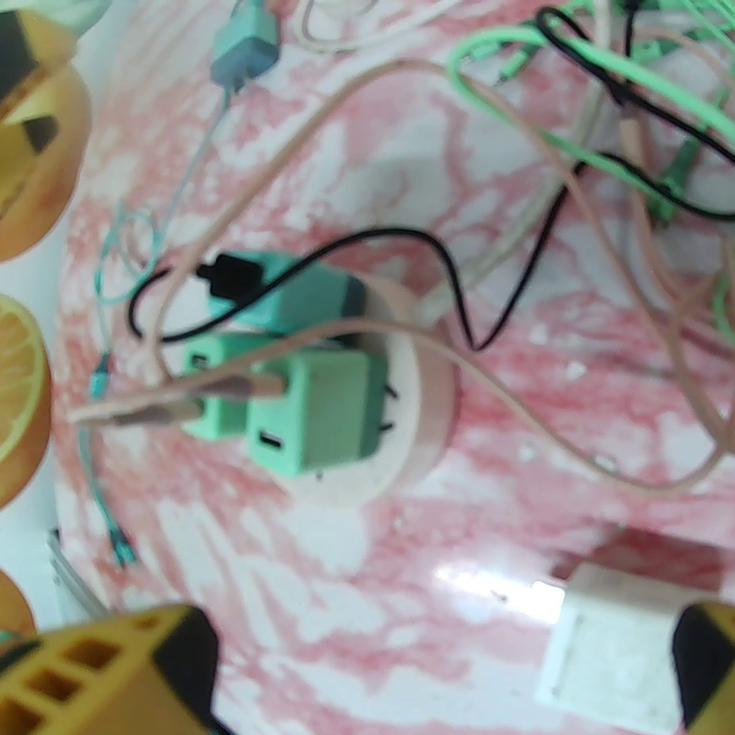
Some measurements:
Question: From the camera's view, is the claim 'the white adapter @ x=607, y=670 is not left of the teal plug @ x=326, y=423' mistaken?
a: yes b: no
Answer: b

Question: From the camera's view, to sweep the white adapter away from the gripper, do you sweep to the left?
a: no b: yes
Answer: a

